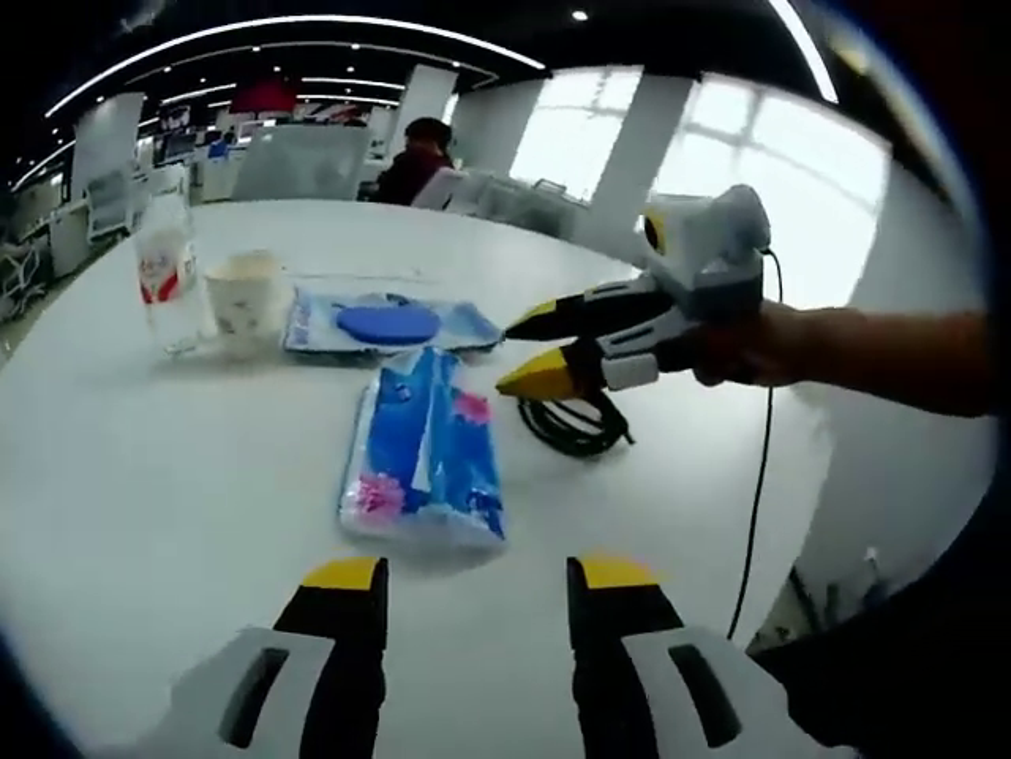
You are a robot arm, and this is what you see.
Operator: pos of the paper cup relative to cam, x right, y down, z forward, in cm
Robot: (-19.1, -8.8, 19.6)
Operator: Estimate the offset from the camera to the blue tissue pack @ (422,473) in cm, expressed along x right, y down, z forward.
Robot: (-3.5, 3.8, 16.6)
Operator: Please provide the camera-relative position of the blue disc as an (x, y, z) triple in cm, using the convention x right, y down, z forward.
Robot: (-10.2, -7.3, 31.4)
